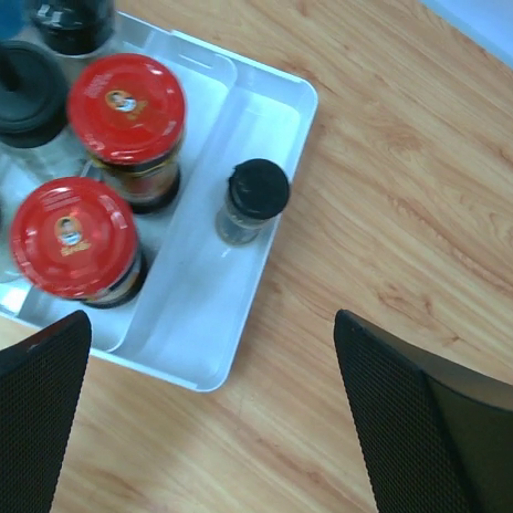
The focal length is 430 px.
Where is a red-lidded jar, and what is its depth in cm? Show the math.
Pixel: (126, 100)
Endpoints: (93, 157), (184, 99)
Apparent span = √((184 - 93)² + (157 - 99)²) = 108 px
True span ≈ 6.1 cm
Distance from the camera = focal length · true span / apparent span = 430 · 6.1 / 108 = 24.3 cm
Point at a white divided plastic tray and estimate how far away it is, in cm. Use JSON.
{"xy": [249, 110], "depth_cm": 39.5}
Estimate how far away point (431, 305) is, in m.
0.389
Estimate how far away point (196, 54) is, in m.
0.371
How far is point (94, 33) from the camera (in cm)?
28.2
